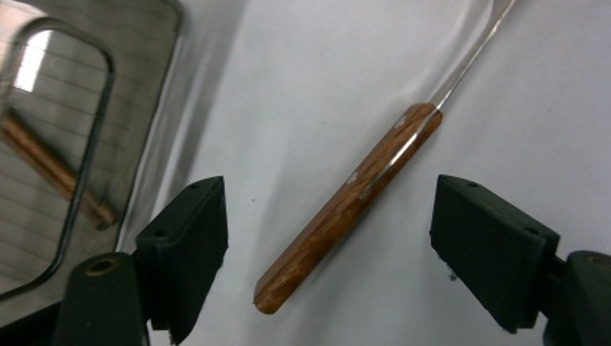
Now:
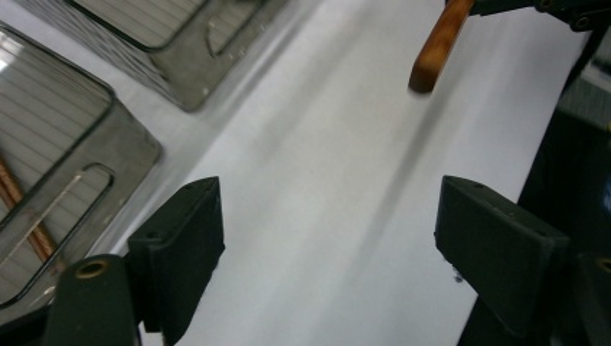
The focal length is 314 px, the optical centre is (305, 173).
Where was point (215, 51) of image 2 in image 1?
out of view
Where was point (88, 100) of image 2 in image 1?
out of view
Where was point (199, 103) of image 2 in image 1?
out of view
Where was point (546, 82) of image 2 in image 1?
out of view
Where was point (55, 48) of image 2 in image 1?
out of view
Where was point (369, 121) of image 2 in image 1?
out of view
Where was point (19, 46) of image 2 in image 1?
out of view
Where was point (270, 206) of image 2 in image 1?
[381, 54]
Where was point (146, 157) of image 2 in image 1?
[156, 20]
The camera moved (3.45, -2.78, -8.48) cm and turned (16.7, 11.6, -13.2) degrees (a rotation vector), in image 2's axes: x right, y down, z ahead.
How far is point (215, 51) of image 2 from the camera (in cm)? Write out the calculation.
Match in image 1: out of view, so can't triangulate
Depth by eye ≈ 20.7 cm
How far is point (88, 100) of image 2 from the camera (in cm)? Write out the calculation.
Match in image 1: out of view, so can't triangulate
Depth by eye ≈ 22.7 cm
